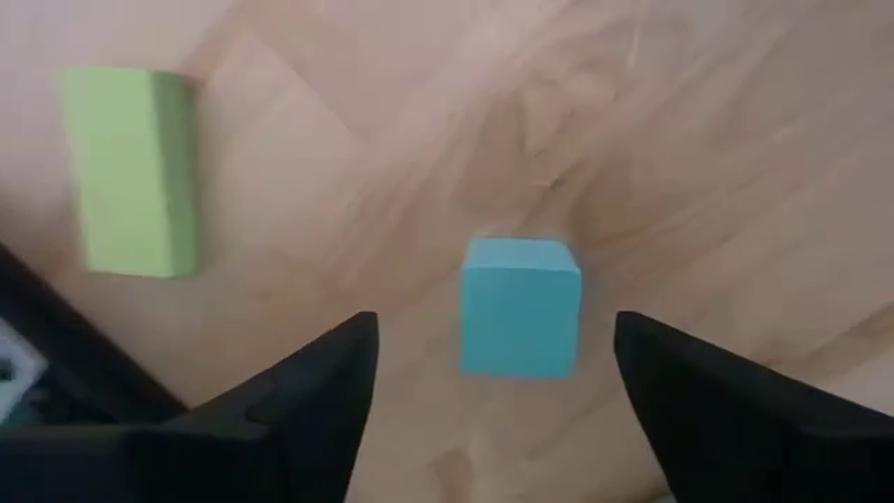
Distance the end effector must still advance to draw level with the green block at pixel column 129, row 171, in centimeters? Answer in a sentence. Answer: The approach depth from the fingertips to the green block at pixel column 129, row 171 is about 3.5 centimeters.
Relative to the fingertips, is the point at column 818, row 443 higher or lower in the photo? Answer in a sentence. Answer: The point at column 818, row 443 is lower in the photo.
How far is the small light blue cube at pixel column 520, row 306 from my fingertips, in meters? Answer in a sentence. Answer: From the end effector fingertips to the small light blue cube at pixel column 520, row 306 it is 0.010 meters.
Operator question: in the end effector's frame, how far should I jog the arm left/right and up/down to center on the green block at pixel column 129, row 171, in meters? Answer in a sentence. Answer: The gripper should go 0.104 meters to the left and 0.034 meters up.
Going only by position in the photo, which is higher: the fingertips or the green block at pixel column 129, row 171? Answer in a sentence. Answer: In the photo, the green block at pixel column 129, row 171 appears higher than the fingertips.
